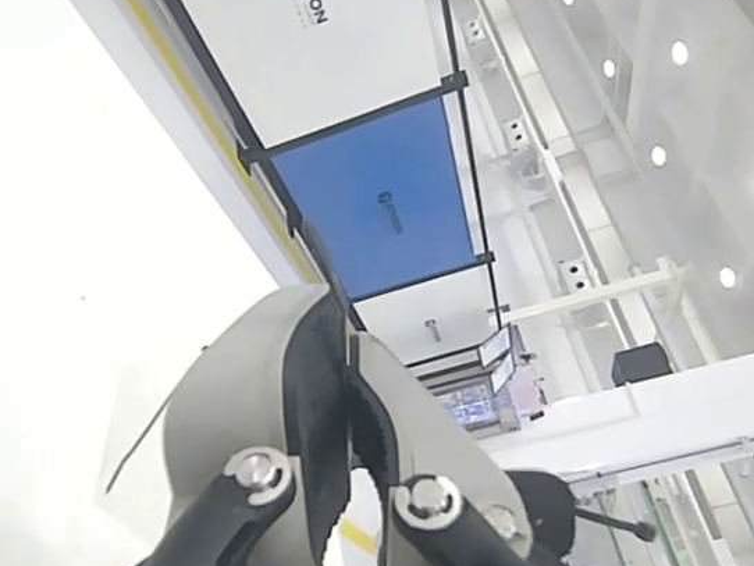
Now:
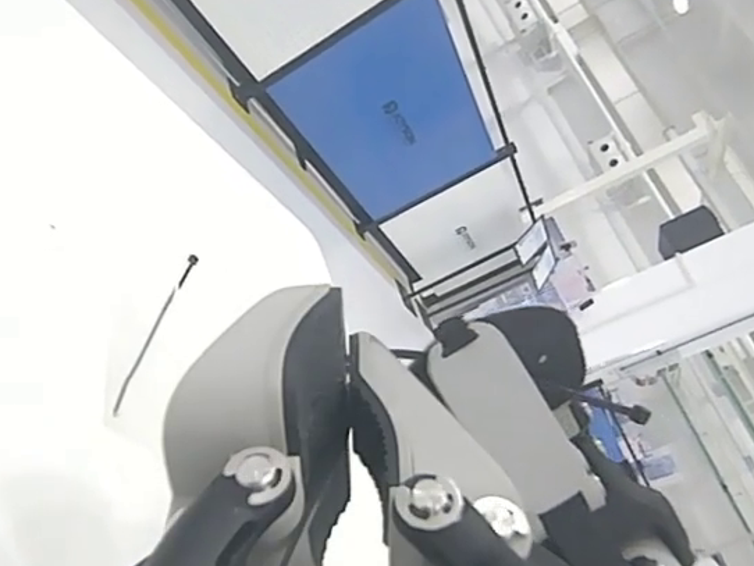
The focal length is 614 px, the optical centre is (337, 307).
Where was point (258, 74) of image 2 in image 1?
[266, 142]
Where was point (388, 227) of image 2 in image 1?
[363, 307]
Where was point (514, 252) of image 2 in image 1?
[476, 353]
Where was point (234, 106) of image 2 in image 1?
[238, 167]
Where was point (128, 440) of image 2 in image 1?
[111, 518]
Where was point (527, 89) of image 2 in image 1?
[512, 202]
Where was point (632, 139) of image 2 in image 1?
[600, 268]
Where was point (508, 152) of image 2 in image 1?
[486, 259]
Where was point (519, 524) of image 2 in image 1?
on the gripper
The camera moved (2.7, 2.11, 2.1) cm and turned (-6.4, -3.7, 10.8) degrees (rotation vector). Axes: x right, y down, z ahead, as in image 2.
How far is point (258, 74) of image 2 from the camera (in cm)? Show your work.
Same point in image 1: (266, 142)
Lens distortion: small
With the camera's turn undone = (266, 142) rotated by (6.4, 3.7, -10.8) degrees = (267, 81)
Disparity in x = 267 - 258 = 9 px, too small to triangulate
Estimated depth: about 207.7 cm
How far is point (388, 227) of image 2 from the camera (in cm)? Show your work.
Same point in image 1: (363, 307)
Lens distortion: small
With the camera's turn undone = (363, 307) rotated by (6.4, 3.7, -10.8) degrees = (396, 230)
Disparity in x = 396 - 388 = 8 px, too small to triangulate
Estimated depth: about 281.4 cm
